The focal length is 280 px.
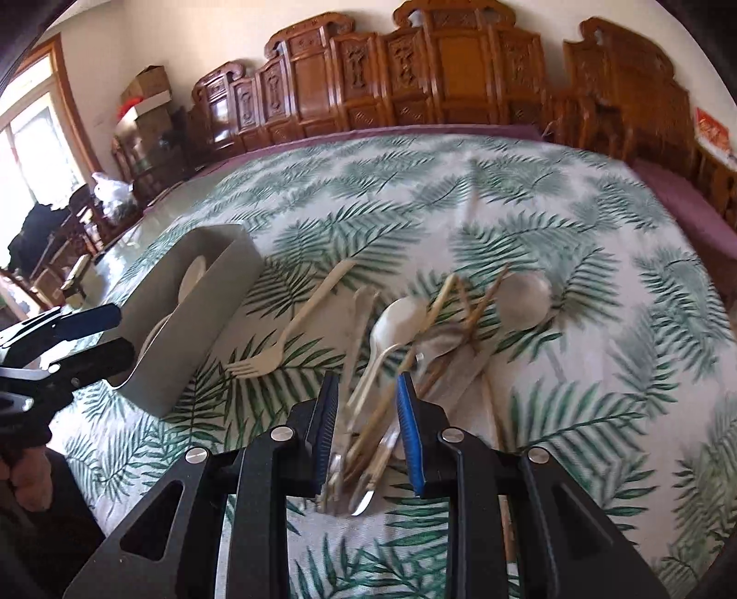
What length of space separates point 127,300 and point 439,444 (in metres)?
0.33

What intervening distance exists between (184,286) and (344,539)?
0.29 metres

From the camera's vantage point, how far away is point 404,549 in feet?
0.35

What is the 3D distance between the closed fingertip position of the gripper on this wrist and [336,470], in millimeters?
58

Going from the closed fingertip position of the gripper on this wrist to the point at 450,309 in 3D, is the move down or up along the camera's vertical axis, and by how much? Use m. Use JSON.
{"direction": "up", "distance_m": 0.037}

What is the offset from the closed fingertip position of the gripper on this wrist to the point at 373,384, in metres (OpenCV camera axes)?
(0.003, 0.010, 0.048)

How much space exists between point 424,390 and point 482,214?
0.21m

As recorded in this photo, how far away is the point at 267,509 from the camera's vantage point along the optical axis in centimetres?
5.0

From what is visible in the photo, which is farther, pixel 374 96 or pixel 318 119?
pixel 318 119

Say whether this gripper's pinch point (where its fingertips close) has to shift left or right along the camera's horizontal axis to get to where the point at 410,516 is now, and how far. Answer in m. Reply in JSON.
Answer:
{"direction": "right", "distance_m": 0.022}

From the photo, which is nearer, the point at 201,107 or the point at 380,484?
the point at 380,484

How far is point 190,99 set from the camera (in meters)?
1.24

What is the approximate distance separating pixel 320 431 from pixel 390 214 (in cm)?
27.4

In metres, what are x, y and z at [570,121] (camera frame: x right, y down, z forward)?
(0.550, -0.512, 0.487)

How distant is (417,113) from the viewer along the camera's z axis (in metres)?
0.97

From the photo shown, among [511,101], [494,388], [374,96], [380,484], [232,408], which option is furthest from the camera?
[374,96]

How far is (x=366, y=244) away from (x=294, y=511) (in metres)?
0.24

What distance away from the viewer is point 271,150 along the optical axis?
118.4 centimetres

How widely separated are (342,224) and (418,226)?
0.292 feet

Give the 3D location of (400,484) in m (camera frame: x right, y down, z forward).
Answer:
(0.018, 0.095, 0.133)

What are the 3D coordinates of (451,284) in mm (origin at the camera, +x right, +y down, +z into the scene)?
(67, -21, 216)

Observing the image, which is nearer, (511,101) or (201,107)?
(511,101)

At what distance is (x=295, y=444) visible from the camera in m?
0.07

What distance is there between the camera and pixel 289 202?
395 millimetres

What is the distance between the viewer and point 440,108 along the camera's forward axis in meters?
0.92

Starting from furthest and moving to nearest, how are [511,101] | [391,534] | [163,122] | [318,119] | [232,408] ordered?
[163,122], [318,119], [511,101], [232,408], [391,534]

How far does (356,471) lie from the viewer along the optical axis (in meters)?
0.14
